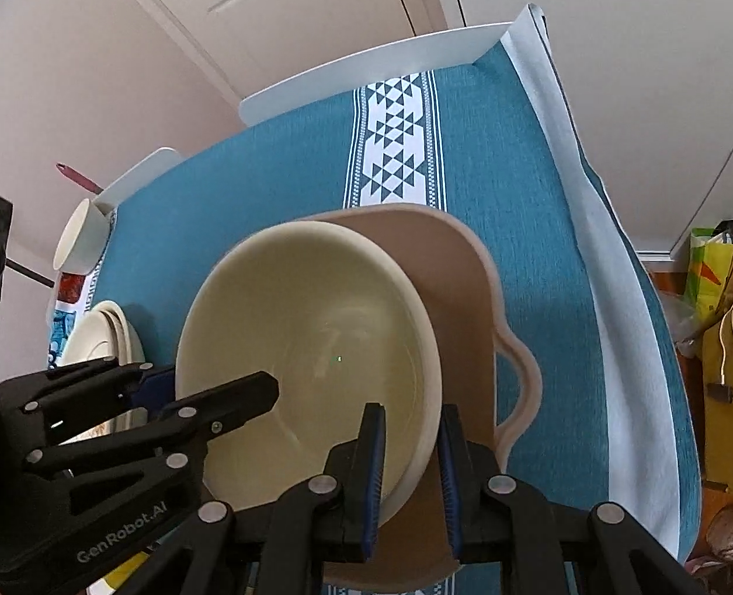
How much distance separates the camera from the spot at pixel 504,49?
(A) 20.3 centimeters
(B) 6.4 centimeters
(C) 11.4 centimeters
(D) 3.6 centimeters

A

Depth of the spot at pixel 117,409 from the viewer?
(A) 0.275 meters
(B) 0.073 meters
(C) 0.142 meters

C

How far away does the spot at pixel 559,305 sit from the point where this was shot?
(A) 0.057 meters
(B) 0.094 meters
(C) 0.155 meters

C

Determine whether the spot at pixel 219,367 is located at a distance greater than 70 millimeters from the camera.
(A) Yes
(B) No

A

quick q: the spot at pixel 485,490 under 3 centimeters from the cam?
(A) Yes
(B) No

B

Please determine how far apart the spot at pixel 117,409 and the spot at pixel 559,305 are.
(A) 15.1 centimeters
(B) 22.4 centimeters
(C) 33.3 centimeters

B

